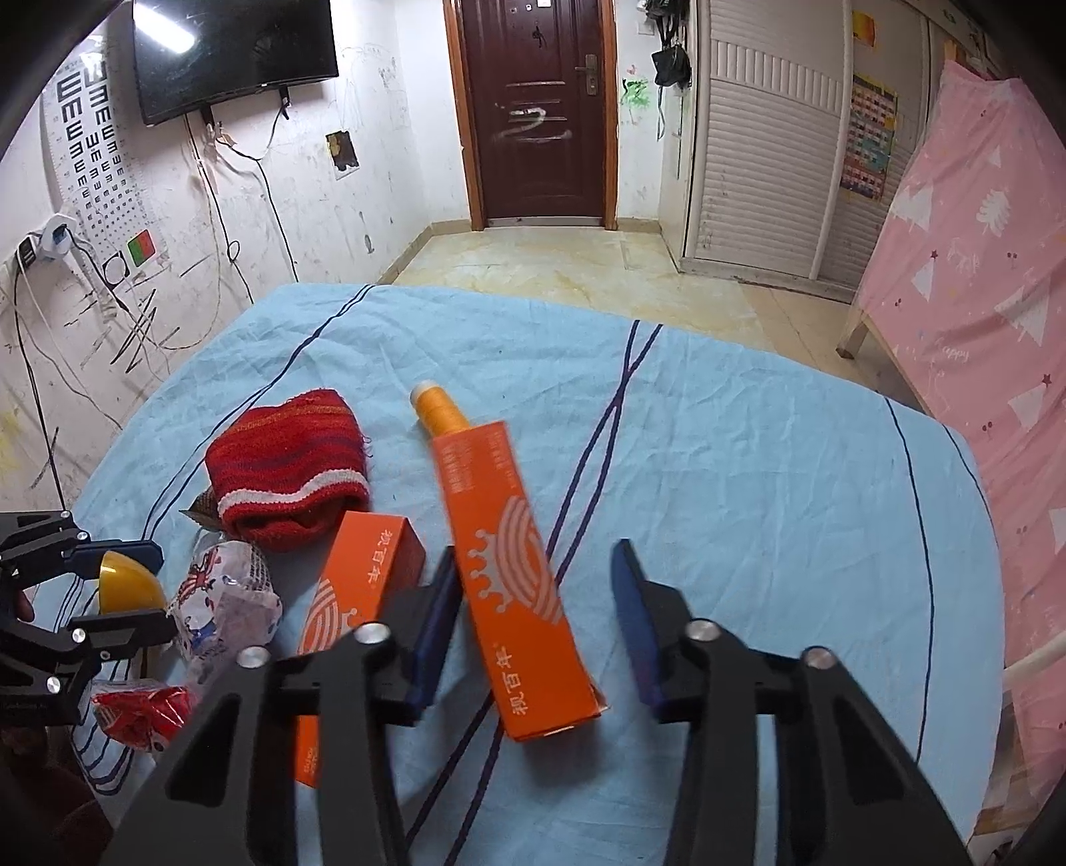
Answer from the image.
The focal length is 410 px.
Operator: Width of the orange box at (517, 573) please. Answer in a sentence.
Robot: For the orange box at (517, 573), the width is 2.3 centimetres.
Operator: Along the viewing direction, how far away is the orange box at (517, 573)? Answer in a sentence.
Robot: Along the camera's viewing axis, the orange box at (517, 573) is 10.3 centimetres out.
